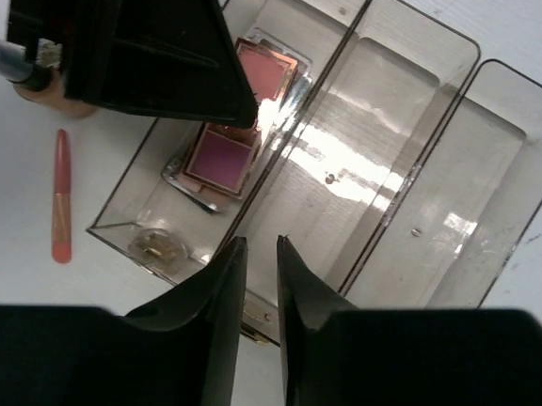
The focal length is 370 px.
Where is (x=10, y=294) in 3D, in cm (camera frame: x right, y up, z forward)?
(-21.4, -7.6, 30.3)

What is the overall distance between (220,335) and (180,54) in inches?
4.37

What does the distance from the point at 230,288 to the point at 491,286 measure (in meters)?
0.257

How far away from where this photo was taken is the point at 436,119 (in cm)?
28.5

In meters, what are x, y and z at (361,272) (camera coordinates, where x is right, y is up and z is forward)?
(0.072, -0.055, 0.289)

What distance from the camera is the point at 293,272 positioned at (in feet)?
0.341

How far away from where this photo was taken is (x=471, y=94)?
0.277 metres

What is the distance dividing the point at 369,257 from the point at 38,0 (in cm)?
24.6

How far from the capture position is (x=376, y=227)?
275mm

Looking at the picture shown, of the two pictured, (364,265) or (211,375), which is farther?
(364,265)

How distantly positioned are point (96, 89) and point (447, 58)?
23.7cm

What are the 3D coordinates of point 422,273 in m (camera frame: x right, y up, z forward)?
(0.120, -0.056, 0.287)

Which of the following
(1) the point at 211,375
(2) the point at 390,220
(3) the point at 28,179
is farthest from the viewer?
(3) the point at 28,179

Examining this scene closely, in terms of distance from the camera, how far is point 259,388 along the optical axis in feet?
0.961

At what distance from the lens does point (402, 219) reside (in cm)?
28.8

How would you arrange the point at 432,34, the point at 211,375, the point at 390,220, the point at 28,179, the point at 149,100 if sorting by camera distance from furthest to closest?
the point at 28,179, the point at 390,220, the point at 432,34, the point at 149,100, the point at 211,375

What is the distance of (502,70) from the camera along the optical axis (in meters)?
0.232

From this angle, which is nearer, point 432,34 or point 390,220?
point 432,34

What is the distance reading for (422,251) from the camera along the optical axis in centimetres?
28.7

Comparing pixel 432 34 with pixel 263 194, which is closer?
pixel 432 34

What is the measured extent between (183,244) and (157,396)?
0.247 metres

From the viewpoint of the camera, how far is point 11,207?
30.3 cm

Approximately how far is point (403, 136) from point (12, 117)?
1.041 feet
